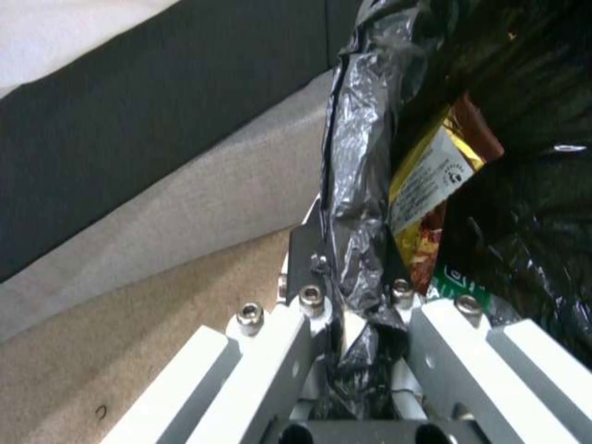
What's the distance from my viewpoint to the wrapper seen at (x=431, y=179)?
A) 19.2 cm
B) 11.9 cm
A
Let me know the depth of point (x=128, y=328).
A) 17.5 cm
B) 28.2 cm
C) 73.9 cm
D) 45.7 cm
D
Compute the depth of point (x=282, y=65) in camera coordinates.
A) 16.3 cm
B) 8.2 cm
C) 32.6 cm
C
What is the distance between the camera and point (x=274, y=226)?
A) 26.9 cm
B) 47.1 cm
B
